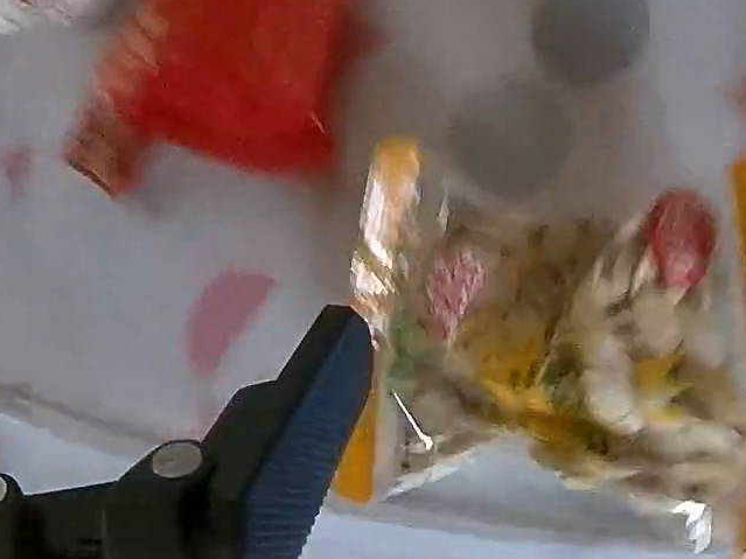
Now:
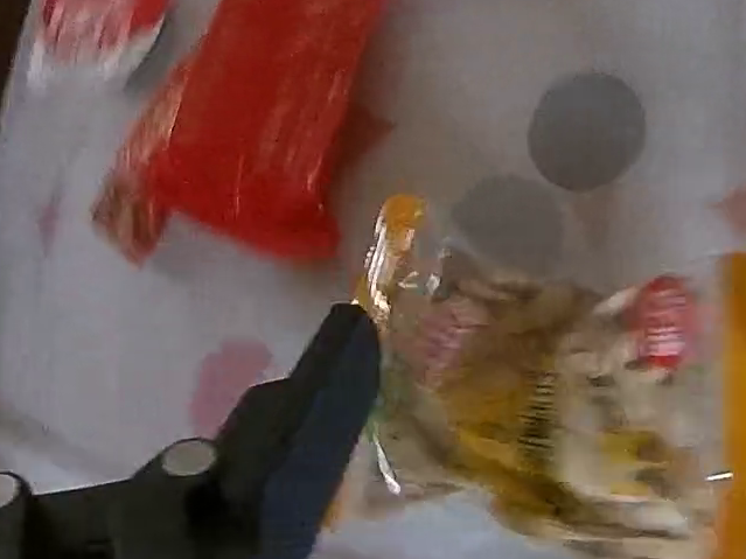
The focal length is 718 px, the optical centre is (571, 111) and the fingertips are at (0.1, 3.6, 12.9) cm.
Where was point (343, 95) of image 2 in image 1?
[332, 7]
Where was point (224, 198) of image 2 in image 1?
[209, 121]
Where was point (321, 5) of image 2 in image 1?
out of view
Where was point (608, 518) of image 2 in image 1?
[648, 448]
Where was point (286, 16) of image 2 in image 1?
out of view
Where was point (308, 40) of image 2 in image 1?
out of view
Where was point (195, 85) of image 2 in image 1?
[171, 8]
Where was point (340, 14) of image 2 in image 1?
out of view
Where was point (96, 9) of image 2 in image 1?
out of view
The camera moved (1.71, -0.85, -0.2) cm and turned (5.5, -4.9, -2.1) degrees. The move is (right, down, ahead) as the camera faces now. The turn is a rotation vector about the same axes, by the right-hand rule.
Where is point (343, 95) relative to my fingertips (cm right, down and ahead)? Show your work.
In image 1: (332, 7)
Lens distortion: small
Without the rotation = (332, 7) rotated by (-5.5, 4.9, 2.1) degrees = (403, 71)
Disparity in x = 403 − 343 = 60 px
Pixels from centre = 403 − 571 = -168 px
Depth = (focal length × move right − pixels from centre × move ahead) / disparity = (718 × 1.71 − (-168) × (-0.2)) / 60 = (1227.78 − 33.6) / 60 = 1194.18 / 60 = 19.9 cm
Right of the camera ≈ -6.6 cm
Down from the camera ≈ -0.5 cm
From the fingertips = (right, down, depth) − fingertips = (-6.6, -0.5, 19.9) − (0.1, 3.6, 12.9) = (-6.7, -4.1, 7.0) cm
Is that point where the fingertips would close? no
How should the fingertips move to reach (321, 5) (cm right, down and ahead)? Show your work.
In image 1: out of view, so can't triangulate
Depth by eye ≈ 20.6 cm
Right of the camera ≈ -7.6 cm
Down from the camera ≈ -3.2 cm
From the fingertips = (right, down, depth) − fingertips = (-7.6, -3.2, 20.6) − (0.1, 3.6, 12.9) = (-7.7, -6.8, 7.7) cm
Is that point where the fingertips would close? no
